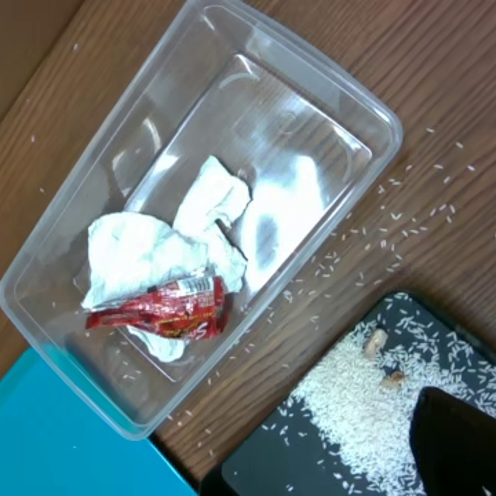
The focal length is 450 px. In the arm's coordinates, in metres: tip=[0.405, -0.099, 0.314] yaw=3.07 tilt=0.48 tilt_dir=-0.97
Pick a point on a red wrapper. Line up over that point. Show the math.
Red wrapper: at (177, 310)
Where the gripper would land: (308, 264)
Offset right in the picture ≈ -0.115 m
Offset up in the picture ≈ -0.044 m
Picture right, in the arm's axes = (cos(yaw), sin(yaw)) = (cos(3.07), sin(3.07)) = (-0.997, 0.072)
Picture up, in the arm's axes = (-sin(yaw), cos(yaw)) = (-0.072, -0.997)
Move = offset right × picture right + offset up × picture up = -0.115 × (-0.997, 0.072) + (-0.044) × (-0.072, -0.997) = (0.118, 0.036) m
Target = tip + move = (0.405, -0.099) + (0.118, 0.036) = (0.523, -0.063) m
Distance to move = √(0.118² + 0.036²) = 0.123 m
Lined up before the move (within 0.02 m)? 0.123 ≥ 0.02, so no
